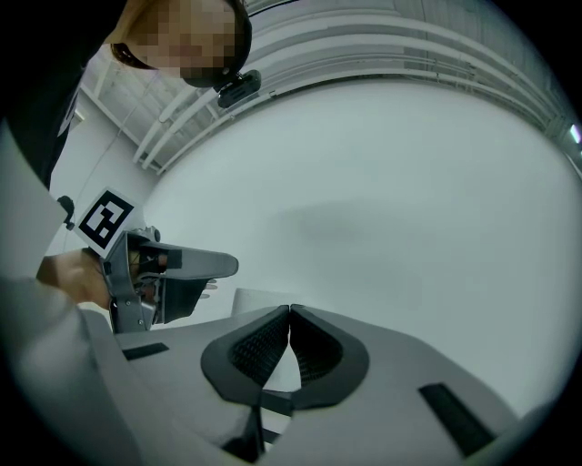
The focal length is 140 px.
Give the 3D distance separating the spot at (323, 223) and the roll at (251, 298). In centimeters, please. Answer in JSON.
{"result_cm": 18.6}

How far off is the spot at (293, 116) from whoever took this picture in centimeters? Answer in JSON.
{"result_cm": 58.5}

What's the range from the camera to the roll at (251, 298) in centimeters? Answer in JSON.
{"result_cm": 22.5}

